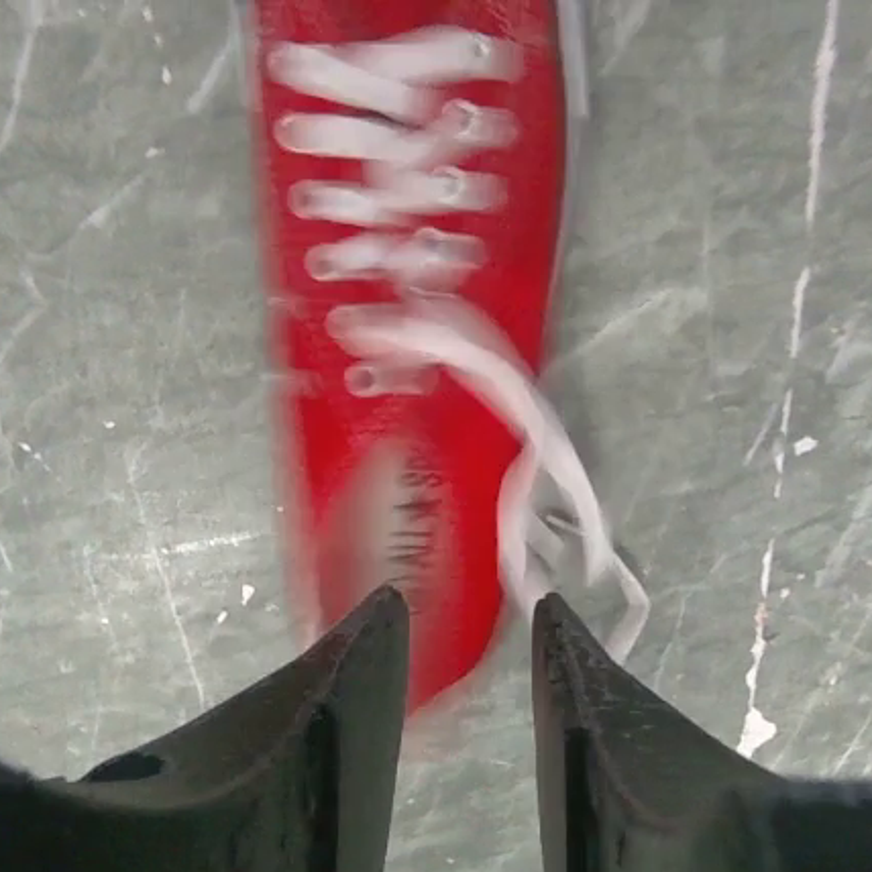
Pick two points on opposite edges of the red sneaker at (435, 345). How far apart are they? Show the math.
Physical size ≈ 8.5 cm
Edge pixels: (277, 360), (545, 335)
Size in the image = √((545 − 277)² + (360 − 335)²) = 269 px
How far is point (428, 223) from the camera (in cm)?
26.3
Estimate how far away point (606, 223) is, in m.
0.280
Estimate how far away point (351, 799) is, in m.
0.095
